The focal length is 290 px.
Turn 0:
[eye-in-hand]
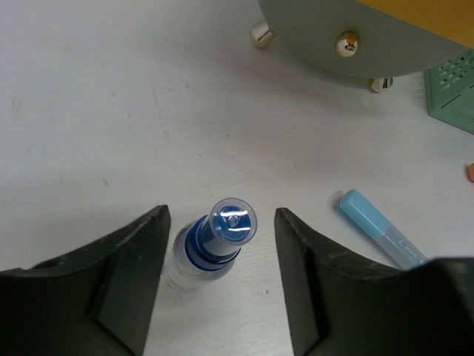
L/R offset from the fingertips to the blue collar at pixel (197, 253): 0.009 m left
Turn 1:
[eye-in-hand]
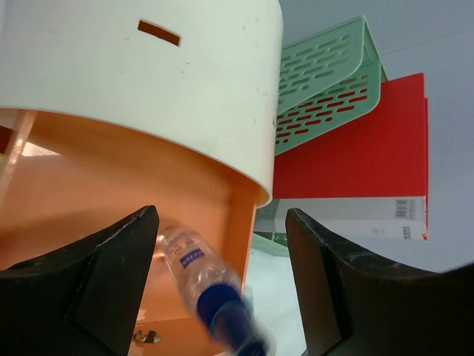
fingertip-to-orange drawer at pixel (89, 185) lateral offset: 0.082 m left
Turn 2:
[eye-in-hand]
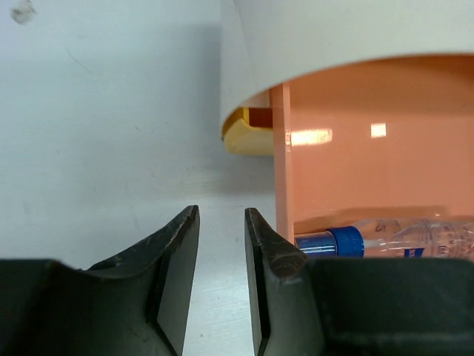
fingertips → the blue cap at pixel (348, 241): 0.090 m
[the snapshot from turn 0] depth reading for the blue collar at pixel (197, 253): 0.124 m
